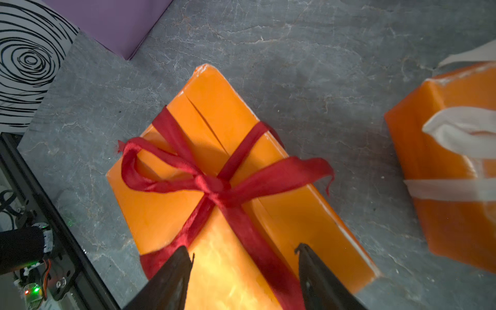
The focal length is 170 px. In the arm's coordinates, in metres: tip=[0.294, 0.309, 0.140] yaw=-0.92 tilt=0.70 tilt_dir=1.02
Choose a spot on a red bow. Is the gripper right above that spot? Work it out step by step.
Red bow: pixel (211, 184)
Spot straight below the gripper: (251, 243)
Gap right in the image ~ -0.026 m
Gap up in the image ~ 0.035 m
Image right, in the arm's axes = (cos(yaw), sin(yaw)) = (cos(-0.92), sin(-0.92)) = (0.606, -0.796)
Image up, in the arm's axes = (-sin(yaw), cos(yaw)) = (0.796, 0.606)
Move = gap right * image right + gap up * image up = -0.026 * (0.606, -0.796) + 0.035 * (0.796, 0.606) = (0.012, 0.042) m
New position = tip + move = (0.294, 0.309) + (0.012, 0.042) = (0.306, 0.351) m
Length of the move = sqrt(0.012**2 + 0.042**2) = 0.044 m
Lined up (within 0.02 m)? 0.044 >= 0.02, so no
